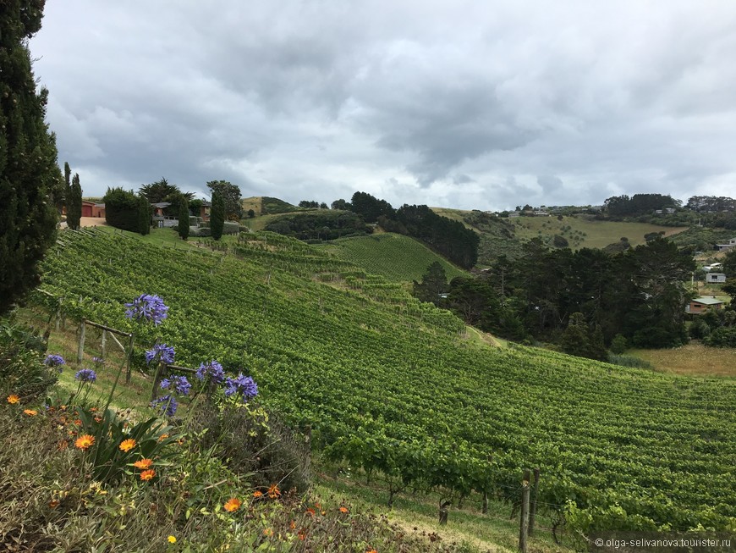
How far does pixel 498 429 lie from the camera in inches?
621

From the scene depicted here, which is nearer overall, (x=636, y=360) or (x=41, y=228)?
(x=41, y=228)

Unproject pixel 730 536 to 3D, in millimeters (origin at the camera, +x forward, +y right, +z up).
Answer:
(7203, 6355, -4553)

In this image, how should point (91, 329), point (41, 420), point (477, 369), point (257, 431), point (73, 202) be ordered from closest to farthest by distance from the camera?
point (41, 420), point (257, 431), point (91, 329), point (477, 369), point (73, 202)

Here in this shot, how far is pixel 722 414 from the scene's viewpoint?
2386cm

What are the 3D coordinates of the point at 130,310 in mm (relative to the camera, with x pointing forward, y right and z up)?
(4352, -2513, -358)

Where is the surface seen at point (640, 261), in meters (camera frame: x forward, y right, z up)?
(58.31, 38.72, 2.16)

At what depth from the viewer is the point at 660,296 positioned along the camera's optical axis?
5600 cm

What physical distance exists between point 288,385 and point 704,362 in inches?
2084

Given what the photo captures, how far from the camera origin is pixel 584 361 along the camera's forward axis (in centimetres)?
4250

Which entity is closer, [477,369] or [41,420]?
[41,420]

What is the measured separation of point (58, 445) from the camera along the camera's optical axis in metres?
3.15

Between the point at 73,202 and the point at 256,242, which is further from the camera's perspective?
the point at 256,242

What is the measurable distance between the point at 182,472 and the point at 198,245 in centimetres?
4739

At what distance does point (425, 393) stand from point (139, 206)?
123ft

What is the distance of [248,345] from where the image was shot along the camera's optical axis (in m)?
19.8

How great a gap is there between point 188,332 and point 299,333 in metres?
9.01

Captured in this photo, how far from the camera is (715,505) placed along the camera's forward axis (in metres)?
11.5

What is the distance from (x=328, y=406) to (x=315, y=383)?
2.54 meters

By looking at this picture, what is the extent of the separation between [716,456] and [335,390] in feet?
51.6

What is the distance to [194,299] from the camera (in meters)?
25.9

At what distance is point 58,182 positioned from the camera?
6.48m

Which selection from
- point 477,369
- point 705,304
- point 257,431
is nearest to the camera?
point 257,431
